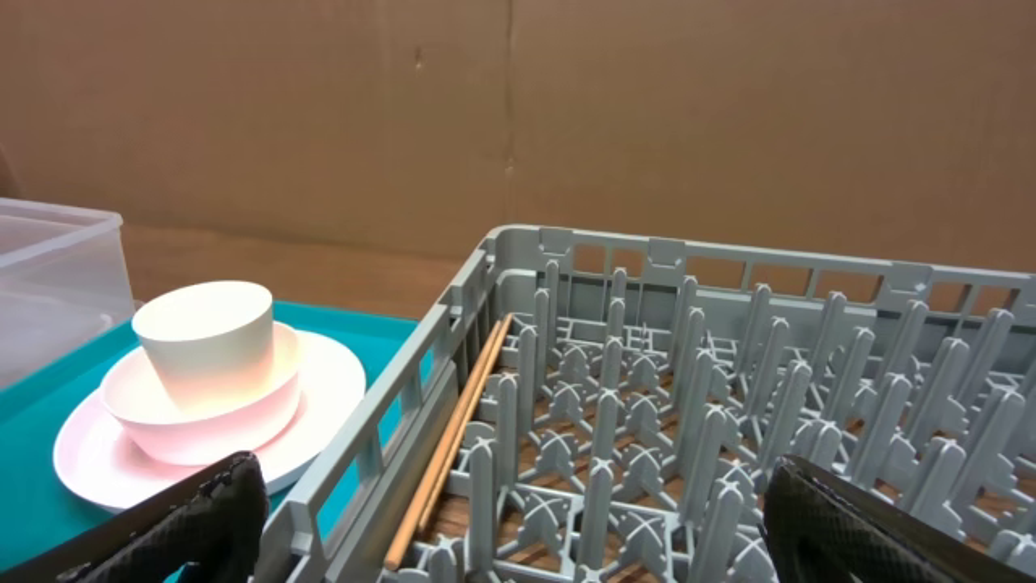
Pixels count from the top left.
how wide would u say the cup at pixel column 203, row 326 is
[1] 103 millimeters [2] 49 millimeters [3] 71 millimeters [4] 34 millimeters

[3] 71 millimeters

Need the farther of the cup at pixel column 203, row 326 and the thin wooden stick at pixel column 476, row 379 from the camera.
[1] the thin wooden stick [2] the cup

[1] the thin wooden stick

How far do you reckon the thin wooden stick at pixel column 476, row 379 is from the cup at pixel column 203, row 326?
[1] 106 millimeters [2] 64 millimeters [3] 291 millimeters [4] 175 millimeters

[4] 175 millimeters

